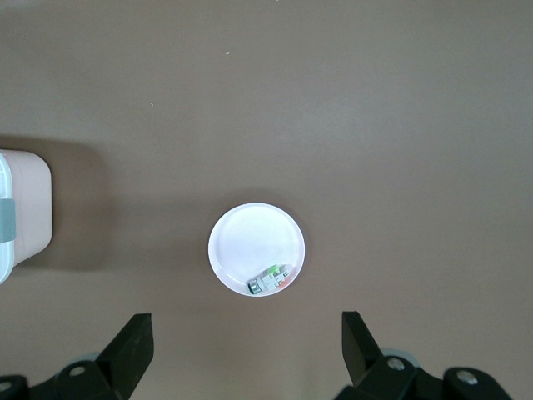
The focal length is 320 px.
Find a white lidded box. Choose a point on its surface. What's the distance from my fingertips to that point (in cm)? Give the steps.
Where the fingertips would meet: at (246, 318), depth: about 16.4 cm
White lidded box: at (21, 208), depth: about 51.0 cm
Ahead = object depth - fingertip depth = 51.0 - 16.4 = 34.6 cm
Right of the fingertips: about -38.4 cm
Down from the fingertips: about -4.8 cm
Total distance = sqrt(ahead^2 + right^2 + down^2) = sqrt(34.6^2 + (-38.4)^2 + (-4.8)^2) = 51.9 cm
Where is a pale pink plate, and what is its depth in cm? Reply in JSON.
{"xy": [241, 242], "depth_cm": 62.8}
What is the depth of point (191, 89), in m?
0.59
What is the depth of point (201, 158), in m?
0.61
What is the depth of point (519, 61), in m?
0.58
